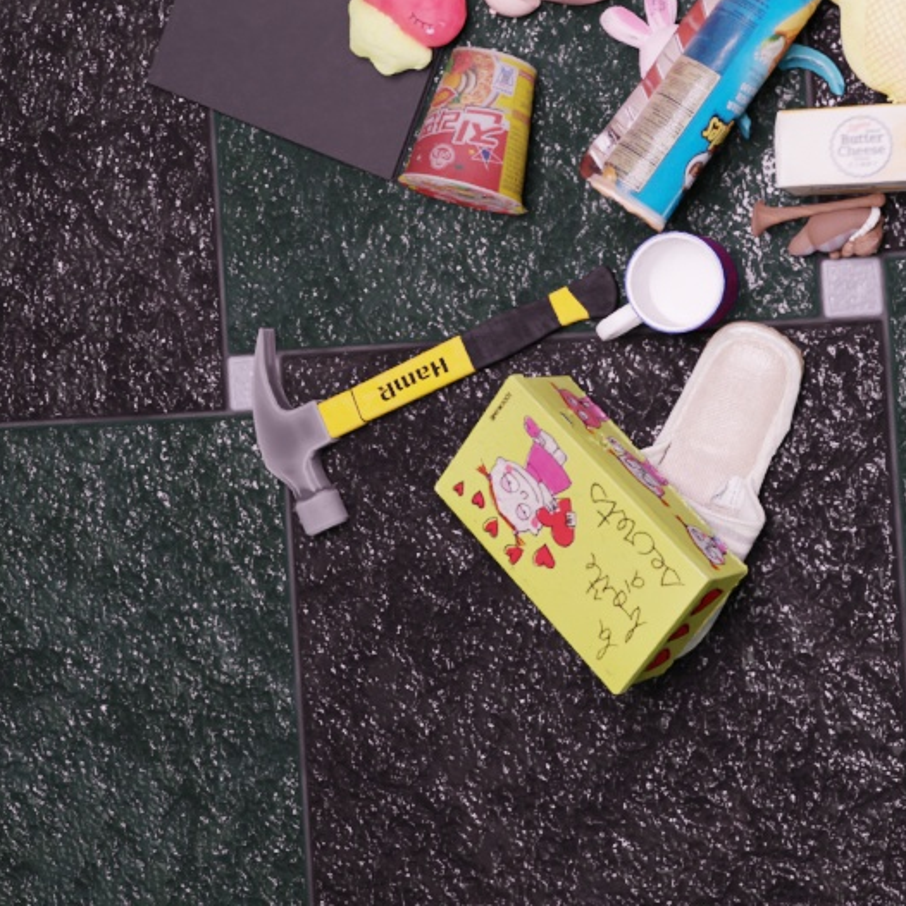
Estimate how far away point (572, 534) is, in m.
1.137
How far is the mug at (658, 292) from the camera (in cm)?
120.4
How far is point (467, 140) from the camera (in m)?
1.178
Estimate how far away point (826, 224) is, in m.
1.177
